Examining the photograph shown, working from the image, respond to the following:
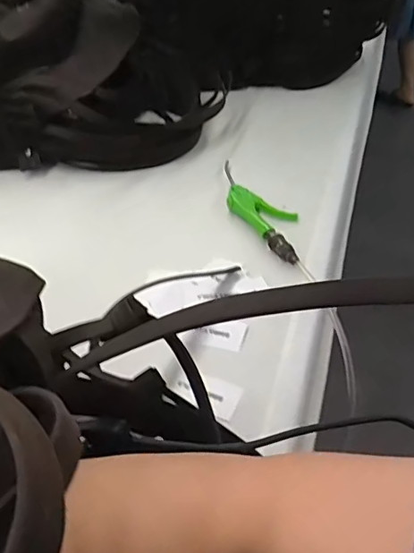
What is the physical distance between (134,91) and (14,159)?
0.907 ft

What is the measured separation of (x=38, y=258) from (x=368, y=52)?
3.616ft

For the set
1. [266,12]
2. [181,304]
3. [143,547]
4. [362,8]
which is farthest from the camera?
[362,8]

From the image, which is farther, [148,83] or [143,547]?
[148,83]

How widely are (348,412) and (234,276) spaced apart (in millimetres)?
221

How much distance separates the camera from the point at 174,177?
86.8 centimetres

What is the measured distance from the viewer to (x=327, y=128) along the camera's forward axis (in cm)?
87.2

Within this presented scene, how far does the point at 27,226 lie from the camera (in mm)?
768

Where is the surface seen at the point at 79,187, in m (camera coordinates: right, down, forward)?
(-0.212, -0.148, 0.836)

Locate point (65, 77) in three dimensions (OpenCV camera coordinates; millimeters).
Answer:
(-253, -357, 897)

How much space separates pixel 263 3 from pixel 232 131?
0.910ft

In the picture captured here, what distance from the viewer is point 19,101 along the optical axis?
812 millimetres

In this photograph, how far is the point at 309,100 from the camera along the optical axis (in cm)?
96.1

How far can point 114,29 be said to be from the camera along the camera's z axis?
38.35 inches

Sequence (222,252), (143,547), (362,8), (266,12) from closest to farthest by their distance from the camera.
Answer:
(143,547) < (222,252) < (266,12) < (362,8)

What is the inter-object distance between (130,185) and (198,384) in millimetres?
545

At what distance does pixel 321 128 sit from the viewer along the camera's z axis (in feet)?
2.87

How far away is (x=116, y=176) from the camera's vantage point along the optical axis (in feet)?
2.88

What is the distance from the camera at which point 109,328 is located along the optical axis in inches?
13.77

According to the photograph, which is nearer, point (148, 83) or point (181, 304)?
point (181, 304)

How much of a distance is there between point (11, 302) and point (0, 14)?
74.0cm

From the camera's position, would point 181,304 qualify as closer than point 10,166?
Yes

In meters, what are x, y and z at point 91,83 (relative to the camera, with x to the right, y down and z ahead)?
(-0.204, -0.340, 0.883)
